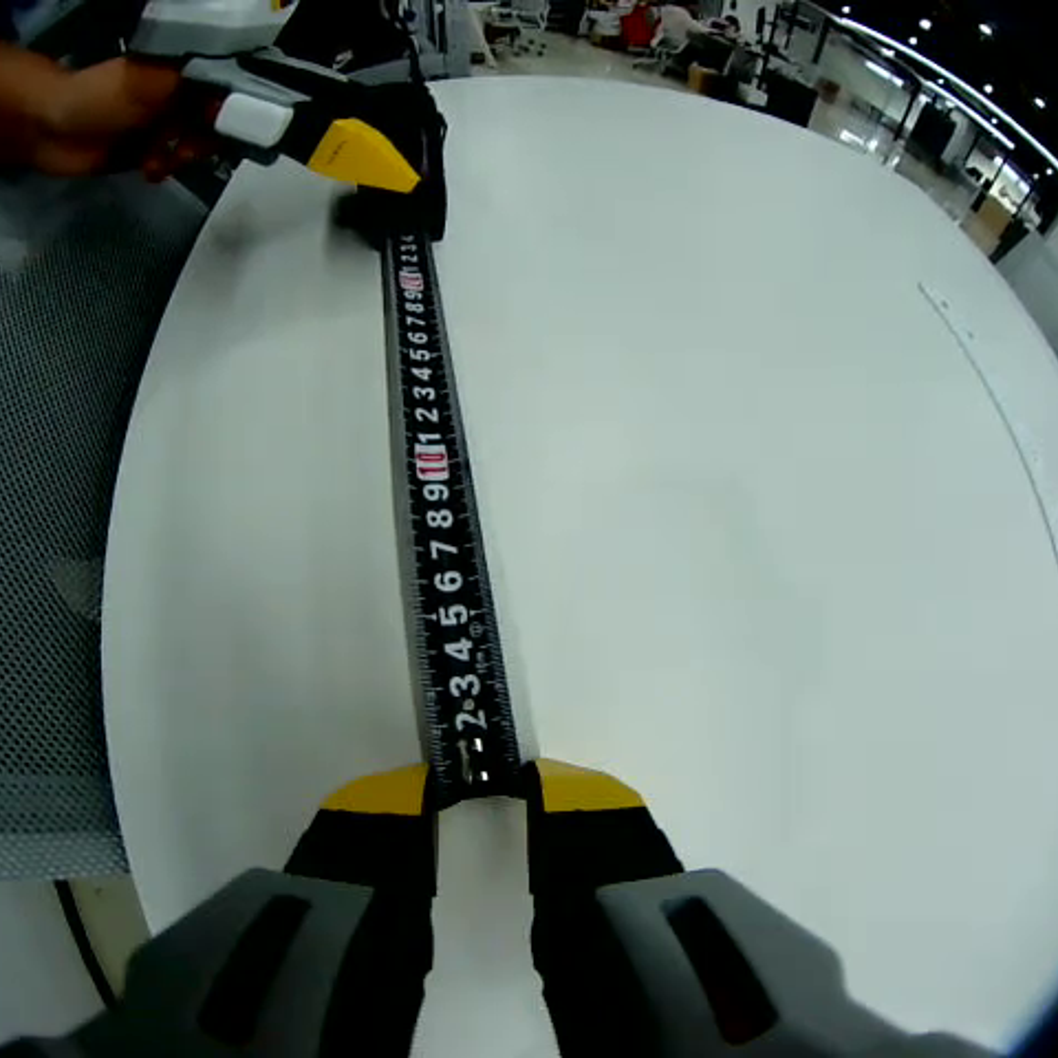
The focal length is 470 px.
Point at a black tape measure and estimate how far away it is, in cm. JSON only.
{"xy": [470, 737], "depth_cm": 11.2}
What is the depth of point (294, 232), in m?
0.219
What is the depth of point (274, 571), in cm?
14.7
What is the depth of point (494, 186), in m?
0.228
